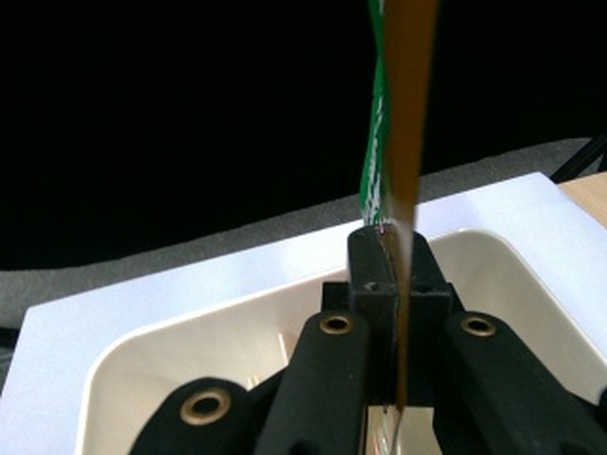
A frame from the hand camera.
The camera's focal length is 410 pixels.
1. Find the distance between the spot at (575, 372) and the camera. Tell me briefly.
I'd say 0.193m.
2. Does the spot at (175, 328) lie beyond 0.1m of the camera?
yes
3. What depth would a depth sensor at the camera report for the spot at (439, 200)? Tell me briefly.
Roughly 0.411m from the viewpoint.
